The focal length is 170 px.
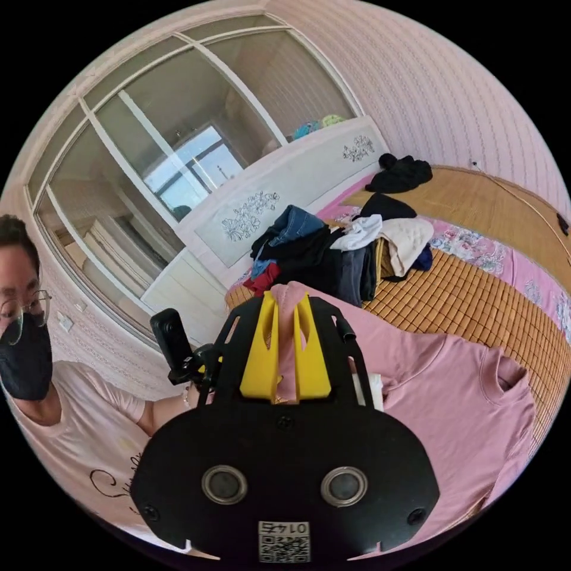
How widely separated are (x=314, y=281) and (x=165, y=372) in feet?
6.636

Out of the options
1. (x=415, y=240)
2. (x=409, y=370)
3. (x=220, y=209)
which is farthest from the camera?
(x=220, y=209)

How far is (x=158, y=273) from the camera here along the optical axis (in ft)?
3.901

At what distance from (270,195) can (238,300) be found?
74.5cm

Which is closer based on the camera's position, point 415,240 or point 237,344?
point 237,344

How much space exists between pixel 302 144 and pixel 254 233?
0.782m

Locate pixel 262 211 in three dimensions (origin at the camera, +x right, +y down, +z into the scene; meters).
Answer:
(-0.168, -0.552, 1.073)

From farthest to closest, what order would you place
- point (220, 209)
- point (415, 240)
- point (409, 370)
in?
point (220, 209) → point (415, 240) → point (409, 370)

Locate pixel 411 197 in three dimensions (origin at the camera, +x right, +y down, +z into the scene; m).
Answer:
(0.796, -0.589, 0.774)

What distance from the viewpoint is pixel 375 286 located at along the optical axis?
52.5 cm

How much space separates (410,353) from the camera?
346mm

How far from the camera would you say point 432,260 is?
0.478 metres

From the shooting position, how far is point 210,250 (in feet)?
3.481

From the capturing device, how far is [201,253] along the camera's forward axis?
3.435 feet

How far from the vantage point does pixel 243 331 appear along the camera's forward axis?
8.4 centimetres

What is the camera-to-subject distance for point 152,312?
1265 millimetres

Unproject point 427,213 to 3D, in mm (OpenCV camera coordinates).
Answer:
(742, -408, 626)

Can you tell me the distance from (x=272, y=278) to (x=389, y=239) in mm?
551

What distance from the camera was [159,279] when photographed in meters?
1.191

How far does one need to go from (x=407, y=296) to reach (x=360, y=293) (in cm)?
16.3

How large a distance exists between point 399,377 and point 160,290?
1.683 metres

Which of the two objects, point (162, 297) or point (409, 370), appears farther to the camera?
point (162, 297)

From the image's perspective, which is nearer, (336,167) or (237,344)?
(237,344)
